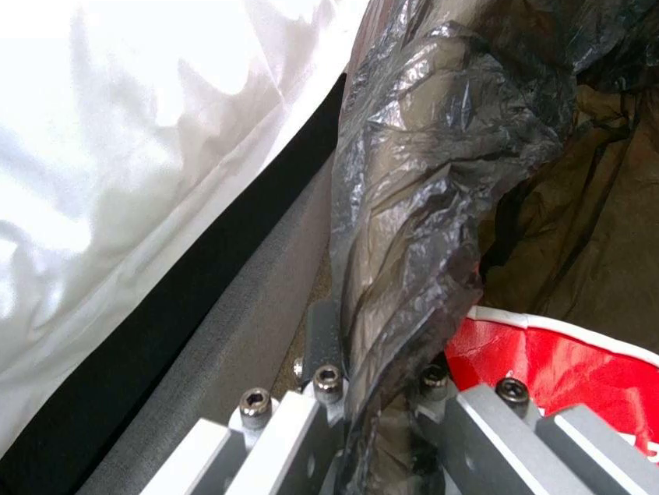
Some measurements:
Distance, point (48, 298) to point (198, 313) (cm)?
21 cm
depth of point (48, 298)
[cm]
22 cm
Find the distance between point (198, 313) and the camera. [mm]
434 mm
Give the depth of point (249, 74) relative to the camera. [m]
0.33 m
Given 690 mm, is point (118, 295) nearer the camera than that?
yes
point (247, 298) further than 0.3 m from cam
yes
